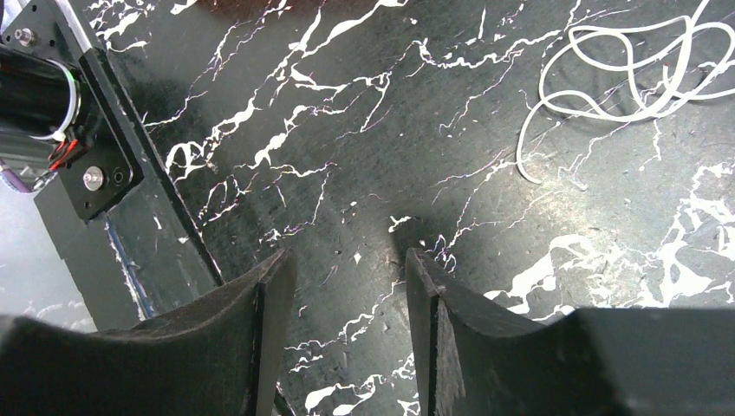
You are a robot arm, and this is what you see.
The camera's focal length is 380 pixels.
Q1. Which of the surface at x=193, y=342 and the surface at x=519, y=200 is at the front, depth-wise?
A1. The surface at x=193, y=342.

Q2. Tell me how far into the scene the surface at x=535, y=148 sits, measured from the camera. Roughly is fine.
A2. 211 mm.

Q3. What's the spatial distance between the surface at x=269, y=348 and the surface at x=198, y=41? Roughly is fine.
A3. 261 mm.

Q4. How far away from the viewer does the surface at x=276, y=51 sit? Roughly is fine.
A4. 261 mm.

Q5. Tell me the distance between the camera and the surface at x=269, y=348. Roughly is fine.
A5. 107 mm.

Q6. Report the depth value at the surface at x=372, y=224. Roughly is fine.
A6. 239 mm.

